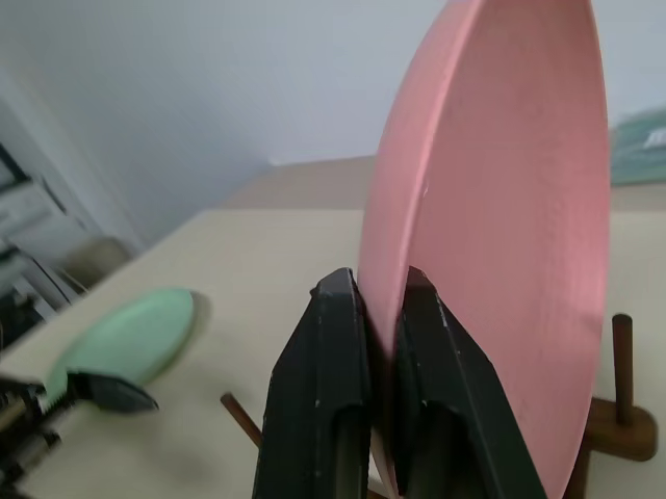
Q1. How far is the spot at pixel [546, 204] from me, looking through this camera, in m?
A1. 0.189 m

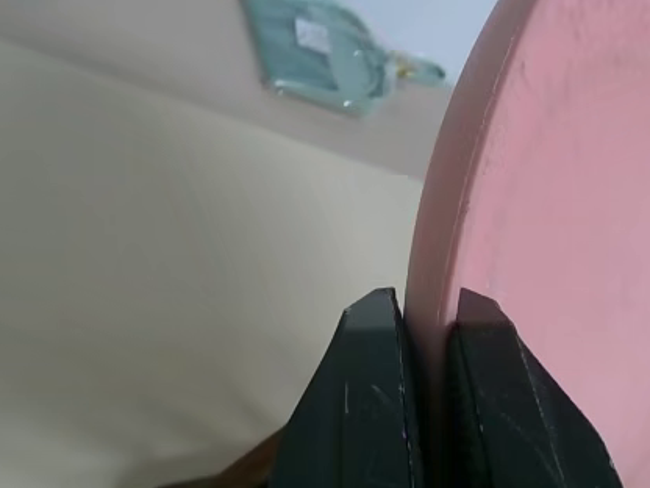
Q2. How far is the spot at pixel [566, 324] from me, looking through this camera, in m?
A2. 0.142 m

